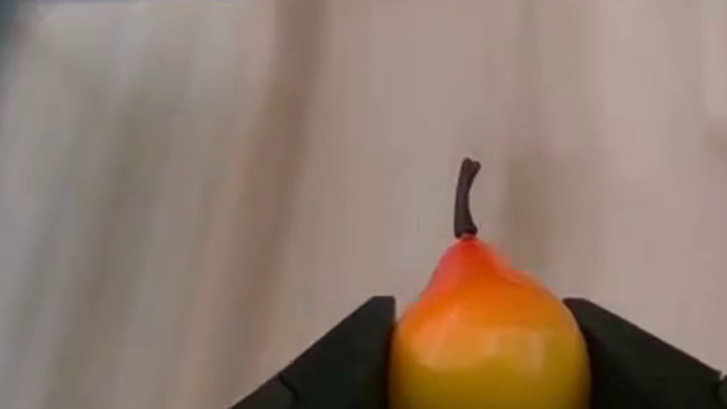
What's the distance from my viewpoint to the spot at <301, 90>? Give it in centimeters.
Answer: 36.2 centimeters
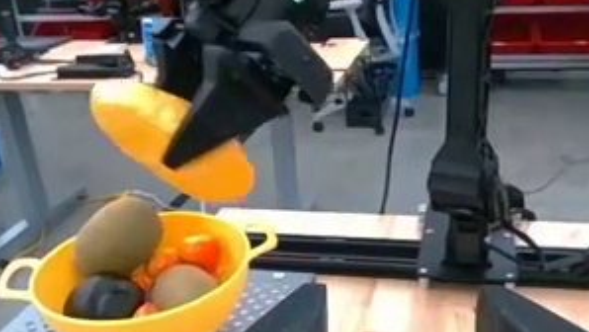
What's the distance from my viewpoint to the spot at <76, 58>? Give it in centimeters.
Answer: 252.8 centimeters
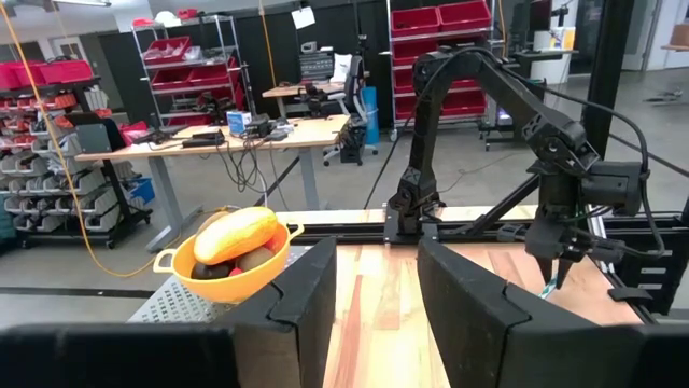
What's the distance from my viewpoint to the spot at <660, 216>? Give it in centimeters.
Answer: 77.8 centimeters
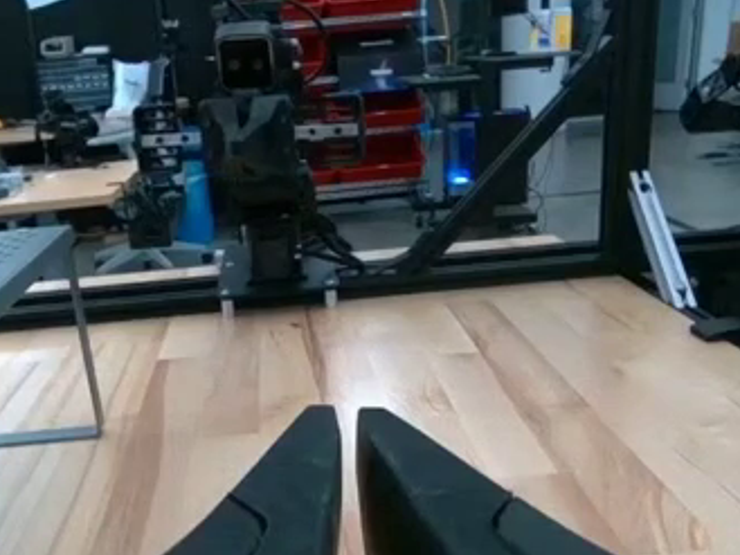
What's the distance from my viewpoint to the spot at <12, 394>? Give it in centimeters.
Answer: 57.7 centimeters
